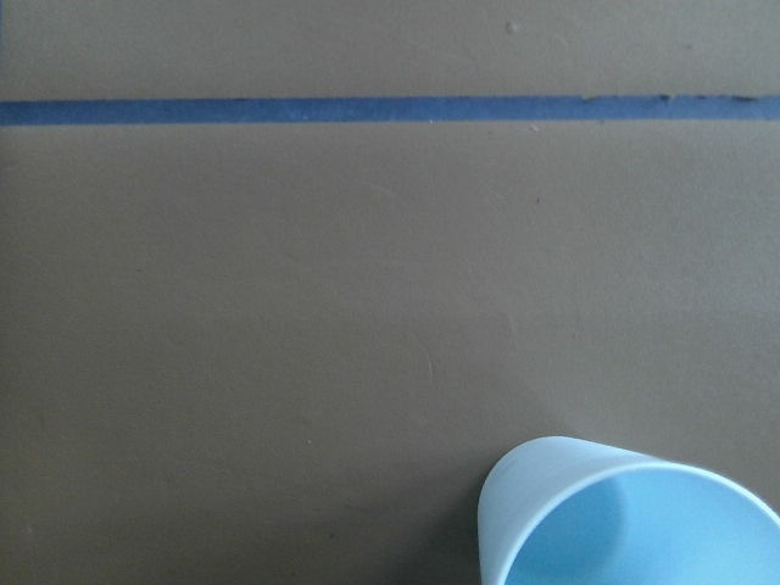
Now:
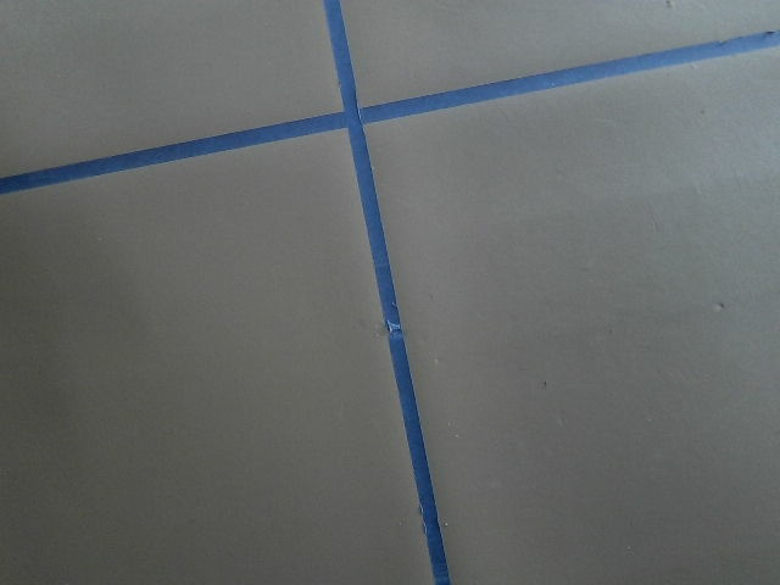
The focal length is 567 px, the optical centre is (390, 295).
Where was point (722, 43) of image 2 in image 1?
[587, 100]
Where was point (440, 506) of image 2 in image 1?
out of view
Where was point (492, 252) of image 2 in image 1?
[163, 365]
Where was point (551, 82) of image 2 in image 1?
[308, 114]
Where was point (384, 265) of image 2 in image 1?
out of view
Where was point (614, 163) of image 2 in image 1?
[386, 258]
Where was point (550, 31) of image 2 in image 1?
[320, 37]
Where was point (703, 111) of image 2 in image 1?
[542, 200]
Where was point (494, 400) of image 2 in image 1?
out of view
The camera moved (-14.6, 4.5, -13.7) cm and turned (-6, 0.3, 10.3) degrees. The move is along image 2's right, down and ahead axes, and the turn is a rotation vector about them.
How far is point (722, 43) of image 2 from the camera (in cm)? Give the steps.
Same point in image 1: (587, 100)
Lens distortion: small
With the camera's turn undone = (587, 100) rotated by (6, -0.3, -10.3) degrees = (548, -2)
Disparity in x = 548 - 722 = -174 px
Pixels from centre = 548 - 390 = 158 px
Depth = (focal length * move right - pixels from centre * move ahead) / disparity = (567 * (-14.6) - 158 * (-13.7)) / (-174) = (-8278.2 - (-2164.6)) / (-174) = -6113.6 / (-174) = 35.1 cm
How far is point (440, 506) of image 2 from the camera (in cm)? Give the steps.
Same point in image 1: out of view, so can't triangulate
Depth ≈ 35.8 cm
